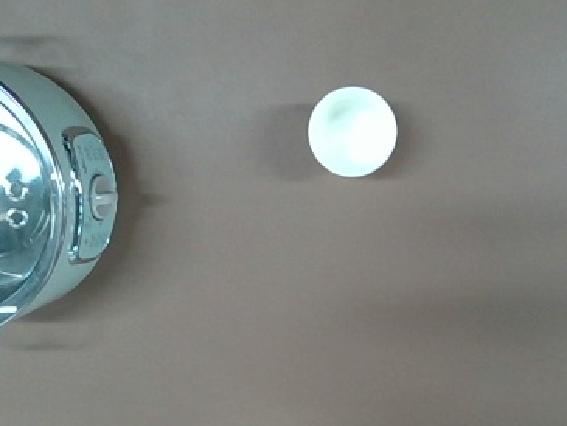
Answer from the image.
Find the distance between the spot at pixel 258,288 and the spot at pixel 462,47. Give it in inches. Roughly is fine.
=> roughly 13 inches
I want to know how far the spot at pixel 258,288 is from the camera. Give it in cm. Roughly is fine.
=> roughly 64 centimetres
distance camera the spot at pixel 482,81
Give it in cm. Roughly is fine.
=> roughly 60 centimetres
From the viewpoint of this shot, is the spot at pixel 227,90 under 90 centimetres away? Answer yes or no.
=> yes
